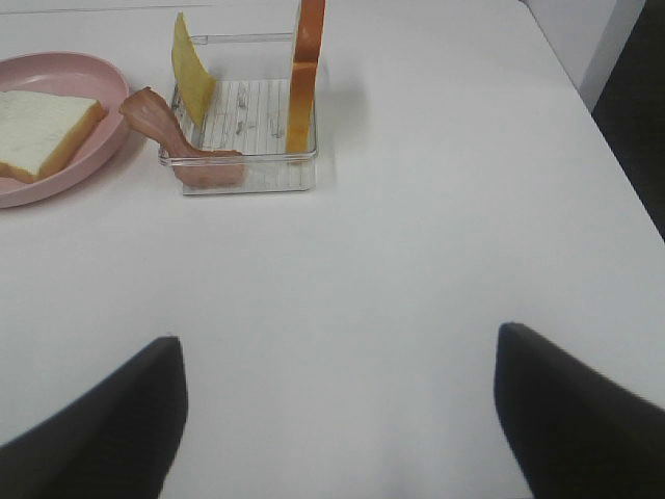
**Question:** Tell me the distance from the viewpoint to the surface at <36, 232>. (Unit: m) Just the number.
**Answer:** 0.437

**Question:** camera distance: the surface at <544, 335> less than the surface at <404, 176>? Return a boolean.
**Answer:** true

**Question:** How far off is the surface at <486, 404> from whoever took this picture in m? Just the number.
**Answer:** 0.344

**Question:** From the viewpoint of this shot, is the surface at <1, 80> under 1.3 meters away? Return a boolean.
**Answer:** true

**Question:** distance from the surface at <315, 259> to the surface at <486, 404> in m? Just the number.
**Answer:** 0.165

**Question:** Estimate the distance from the camera to the surface at <315, 259>. (Unit: m) Just the number.
**Answer:** 0.418

**Question:** How far away does the surface at <507, 228> sit from the point where this was shot in m? Just the number.
**Answer:** 0.438

